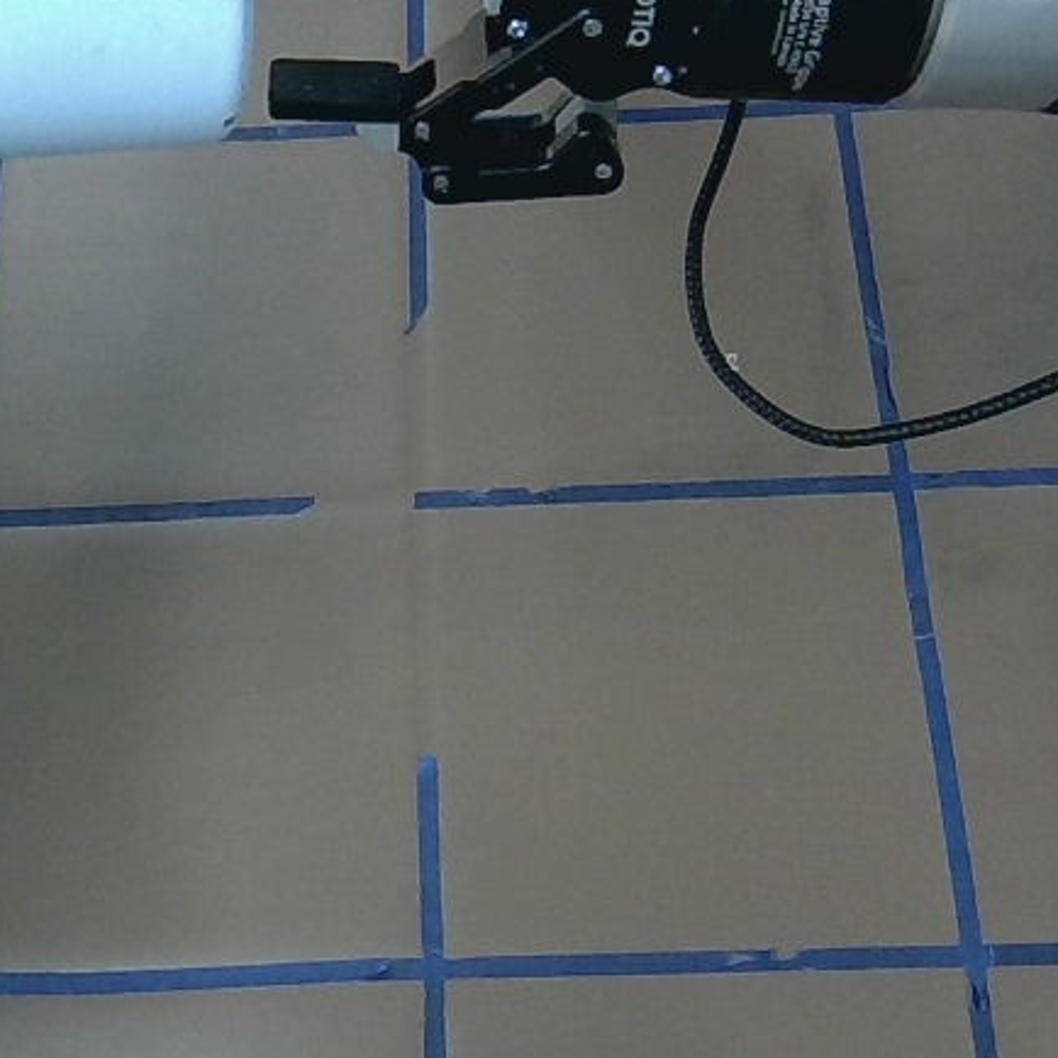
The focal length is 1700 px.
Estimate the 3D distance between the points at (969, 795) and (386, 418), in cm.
34.6
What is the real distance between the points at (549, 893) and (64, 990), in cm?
23.0
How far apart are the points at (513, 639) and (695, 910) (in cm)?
15.7
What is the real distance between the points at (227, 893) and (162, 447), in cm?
24.2
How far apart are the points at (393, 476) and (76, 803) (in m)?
0.232
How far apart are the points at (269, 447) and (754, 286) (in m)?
0.277
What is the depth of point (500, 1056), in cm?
76.9
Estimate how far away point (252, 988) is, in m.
0.782
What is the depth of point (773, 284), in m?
0.927
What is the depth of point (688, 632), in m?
0.842
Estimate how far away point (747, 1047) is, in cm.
76.7
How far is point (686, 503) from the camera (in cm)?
87.6
